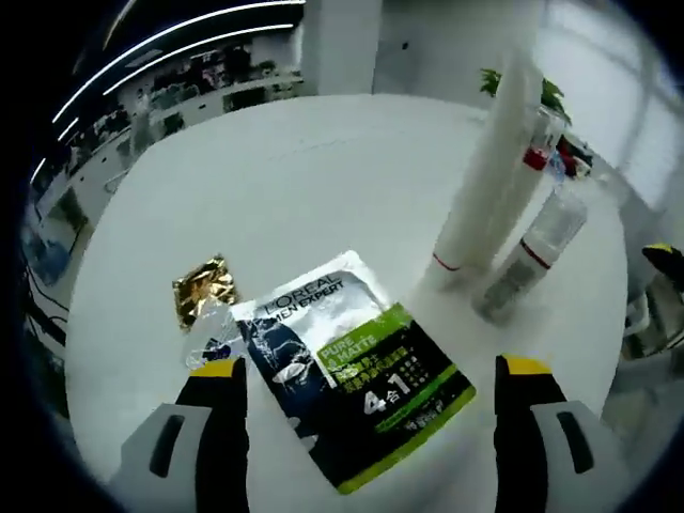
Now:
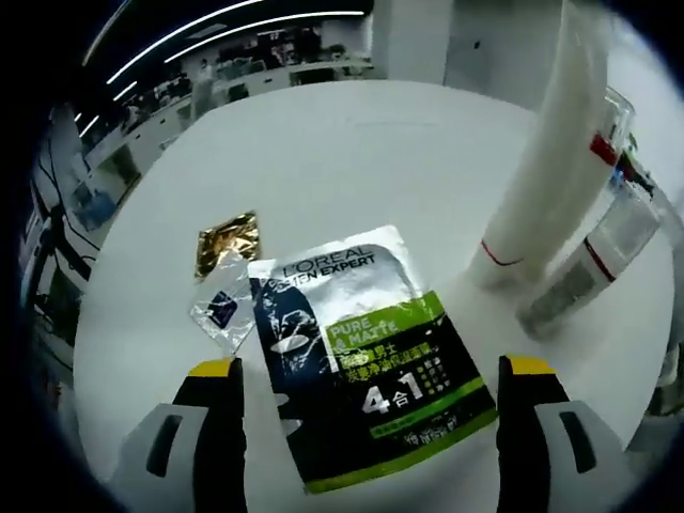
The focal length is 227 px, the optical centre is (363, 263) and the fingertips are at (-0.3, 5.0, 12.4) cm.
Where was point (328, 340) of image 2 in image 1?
[321, 362]
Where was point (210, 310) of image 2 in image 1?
[204, 358]
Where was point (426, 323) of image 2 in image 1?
[399, 330]
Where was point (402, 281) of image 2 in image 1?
[370, 299]
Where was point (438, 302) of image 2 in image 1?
[404, 311]
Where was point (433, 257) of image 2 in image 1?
[392, 272]
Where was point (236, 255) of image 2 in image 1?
[215, 302]
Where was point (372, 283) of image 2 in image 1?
[346, 306]
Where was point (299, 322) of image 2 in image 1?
[292, 352]
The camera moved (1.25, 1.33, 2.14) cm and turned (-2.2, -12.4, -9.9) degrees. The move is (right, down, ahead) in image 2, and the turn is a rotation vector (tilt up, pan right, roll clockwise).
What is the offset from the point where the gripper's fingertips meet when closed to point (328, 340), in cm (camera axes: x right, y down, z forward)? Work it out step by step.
In image 1: (321, 362)
Lens distortion: too large to triangulate
Estimated depth ≈ 12.7 cm
Right of the camera ≈ -2.1 cm
Down from the camera ≈ 4.6 cm
From the fingertips = (right, down, depth) - fingertips = (-2.1, 4.6, 12.7) - (-0.3, 5.0, 12.4) = (-1.8, -0.4, 0.3) cm
Between the fingers? yes
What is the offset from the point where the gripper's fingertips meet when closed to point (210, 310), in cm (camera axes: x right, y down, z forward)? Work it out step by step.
In image 1: (204, 358)
Lens distortion: too large to triangulate
Estimated depth ≈ 13.6 cm
Right of the camera ≈ -11.4 cm
Down from the camera ≈ 3.5 cm
From the fingertips = (right, down, depth) - fingertips = (-11.4, 3.5, 13.6) - (-0.3, 5.0, 12.4) = (-11.1, -1.5, 1.2) cm
Between the fingers? no
